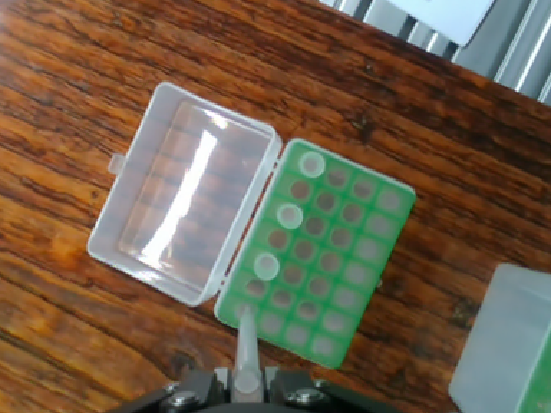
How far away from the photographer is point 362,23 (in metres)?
0.531

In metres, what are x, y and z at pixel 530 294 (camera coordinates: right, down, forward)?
(0.177, 0.061, 0.458)

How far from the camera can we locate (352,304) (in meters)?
0.405

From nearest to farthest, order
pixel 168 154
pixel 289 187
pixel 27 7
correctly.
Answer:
pixel 289 187
pixel 168 154
pixel 27 7

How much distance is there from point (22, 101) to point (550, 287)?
1.383 ft

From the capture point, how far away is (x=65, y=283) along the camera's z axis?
532 mm

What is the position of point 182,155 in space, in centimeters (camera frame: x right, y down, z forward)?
(-6.8, -3.8, 47.5)

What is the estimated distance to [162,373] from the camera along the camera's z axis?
0.538 m

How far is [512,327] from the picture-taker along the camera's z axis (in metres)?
0.468

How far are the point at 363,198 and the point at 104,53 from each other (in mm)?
259

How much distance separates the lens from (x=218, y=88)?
1.735 ft

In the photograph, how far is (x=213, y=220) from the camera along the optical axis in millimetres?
482

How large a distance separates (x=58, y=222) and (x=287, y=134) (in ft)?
0.665

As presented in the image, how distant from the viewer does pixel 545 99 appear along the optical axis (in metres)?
0.540

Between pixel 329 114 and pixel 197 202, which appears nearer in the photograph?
pixel 197 202

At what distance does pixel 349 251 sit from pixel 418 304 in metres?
0.166

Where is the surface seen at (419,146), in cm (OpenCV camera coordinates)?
(11.9, -4.9, 53.7)

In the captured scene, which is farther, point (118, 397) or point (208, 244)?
point (118, 397)

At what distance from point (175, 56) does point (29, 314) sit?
244 millimetres

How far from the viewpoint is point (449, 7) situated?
1.744ft

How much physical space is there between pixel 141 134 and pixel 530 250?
0.331 m

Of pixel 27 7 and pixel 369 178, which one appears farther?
pixel 27 7

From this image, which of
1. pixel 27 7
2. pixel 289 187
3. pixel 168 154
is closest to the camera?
pixel 289 187
